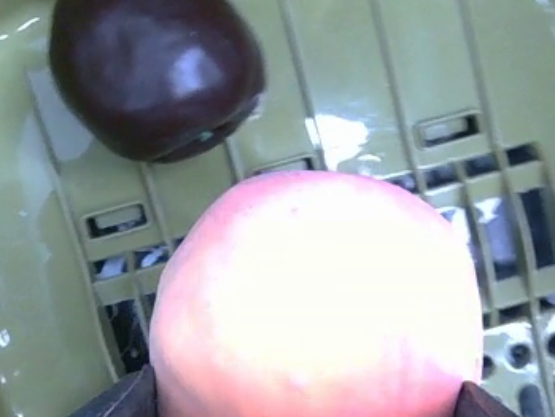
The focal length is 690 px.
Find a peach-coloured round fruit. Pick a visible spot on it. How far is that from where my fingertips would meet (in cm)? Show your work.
Where the fingertips would meet: pixel (304, 391), depth ≈ 14.9 cm
Peach-coloured round fruit: pixel (314, 357), depth ≈ 12.3 cm
Forward = object depth - fingertip depth = 12.3 - 14.9 = -2.6 cm
Right of the fingertips ≈ 0.2 cm
Down from the fingertips ≈ -0.9 cm
Total distance = √(forward² + right² + down²) = √((-2.6)² + 0.2² + (-0.9)²) = 2.8 cm
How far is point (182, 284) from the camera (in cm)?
13.2
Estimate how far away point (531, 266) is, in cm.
26.4
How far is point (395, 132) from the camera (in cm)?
25.6
